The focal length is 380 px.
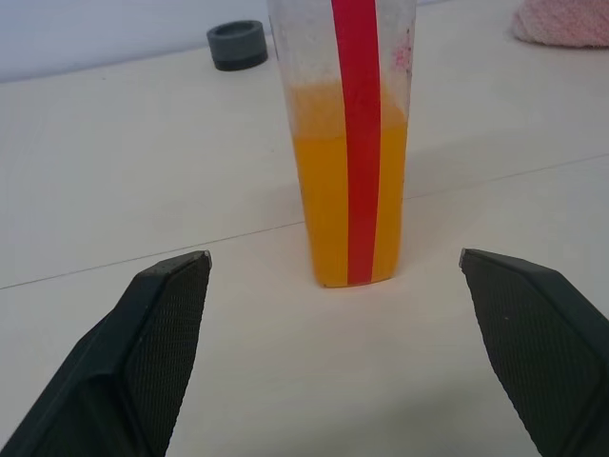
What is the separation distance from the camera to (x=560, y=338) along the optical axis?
0.212ft

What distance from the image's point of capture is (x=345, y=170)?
13.7 centimetres

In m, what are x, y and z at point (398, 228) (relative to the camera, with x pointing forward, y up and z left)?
(0.162, -0.001, -0.040)

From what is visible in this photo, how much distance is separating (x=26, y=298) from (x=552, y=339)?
0.241 m

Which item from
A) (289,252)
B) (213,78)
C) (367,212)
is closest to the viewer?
(367,212)

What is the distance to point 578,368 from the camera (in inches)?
2.40

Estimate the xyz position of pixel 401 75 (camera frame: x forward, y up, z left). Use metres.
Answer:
(0.119, 0.049, -0.030)

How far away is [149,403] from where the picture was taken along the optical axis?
6.4 cm

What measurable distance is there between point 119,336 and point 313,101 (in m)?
0.091

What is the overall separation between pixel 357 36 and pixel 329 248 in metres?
0.084

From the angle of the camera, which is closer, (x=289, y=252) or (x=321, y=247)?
(x=321, y=247)

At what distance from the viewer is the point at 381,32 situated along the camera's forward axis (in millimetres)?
110

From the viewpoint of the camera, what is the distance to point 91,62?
0.496 m

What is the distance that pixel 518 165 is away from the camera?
23.3cm

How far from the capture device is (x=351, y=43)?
0.110 metres

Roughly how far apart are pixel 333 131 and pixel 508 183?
0.146 m

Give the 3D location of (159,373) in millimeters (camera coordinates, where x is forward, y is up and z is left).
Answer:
(68, -27, 27)

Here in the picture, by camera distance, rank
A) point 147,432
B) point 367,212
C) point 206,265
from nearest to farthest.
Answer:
point 147,432
point 206,265
point 367,212

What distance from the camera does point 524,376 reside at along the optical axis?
0.075m

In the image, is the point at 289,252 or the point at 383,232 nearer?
the point at 383,232

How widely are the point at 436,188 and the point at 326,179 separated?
0.364 ft

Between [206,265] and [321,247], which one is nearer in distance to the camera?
[206,265]

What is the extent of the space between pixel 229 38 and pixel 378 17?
0.347 meters
